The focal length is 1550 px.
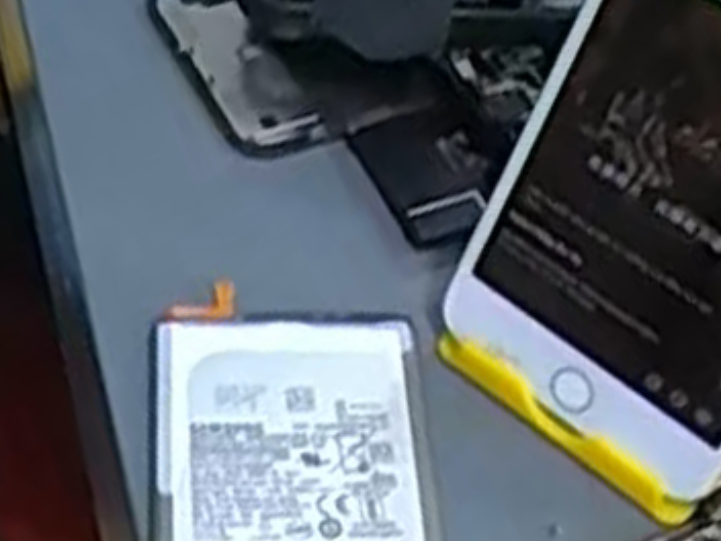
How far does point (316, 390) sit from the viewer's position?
355 mm

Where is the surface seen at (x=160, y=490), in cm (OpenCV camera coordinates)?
(-4.3, 4.7, 33.4)

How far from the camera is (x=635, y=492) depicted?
350 mm

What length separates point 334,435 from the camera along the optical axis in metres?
0.348

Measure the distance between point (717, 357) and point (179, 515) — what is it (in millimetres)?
119

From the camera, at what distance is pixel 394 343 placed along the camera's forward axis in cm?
36.6

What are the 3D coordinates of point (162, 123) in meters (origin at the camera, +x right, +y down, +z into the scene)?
(-0.052, -0.039, 0.407)

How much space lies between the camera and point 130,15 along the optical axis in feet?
1.404

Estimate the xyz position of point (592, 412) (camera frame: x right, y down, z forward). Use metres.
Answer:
(0.052, 0.032, 0.352)

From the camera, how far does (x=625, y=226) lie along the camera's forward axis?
1.100 ft

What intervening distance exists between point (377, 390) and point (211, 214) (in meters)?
0.067

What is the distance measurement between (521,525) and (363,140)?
0.118 metres

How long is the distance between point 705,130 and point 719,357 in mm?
49

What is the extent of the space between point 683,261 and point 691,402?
3.1cm

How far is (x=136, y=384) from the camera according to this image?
0.350 meters

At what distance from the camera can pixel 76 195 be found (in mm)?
393

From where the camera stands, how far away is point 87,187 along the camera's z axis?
1.295 feet
